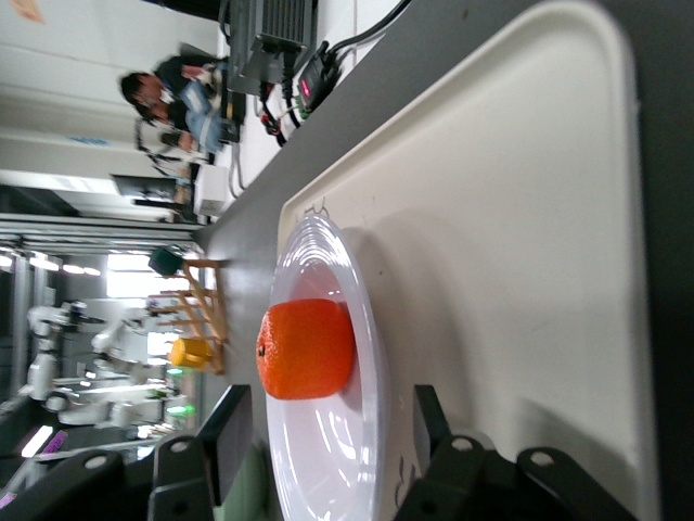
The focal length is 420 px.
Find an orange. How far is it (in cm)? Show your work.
Pixel: (307, 351)
Opposite edges: (302, 300), (309, 398)
Size in pixels = √((309 − 302)² + (398 − 300)²) = 98 px
Real size ≈ 6.4 cm
Depth = focal length × real size / size in pixels = 420 × 6.4 / 98 = 27.4 cm
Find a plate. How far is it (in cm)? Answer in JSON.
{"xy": [324, 477], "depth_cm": 29.5}
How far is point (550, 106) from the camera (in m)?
0.15
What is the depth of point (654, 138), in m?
0.12
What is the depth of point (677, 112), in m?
0.11
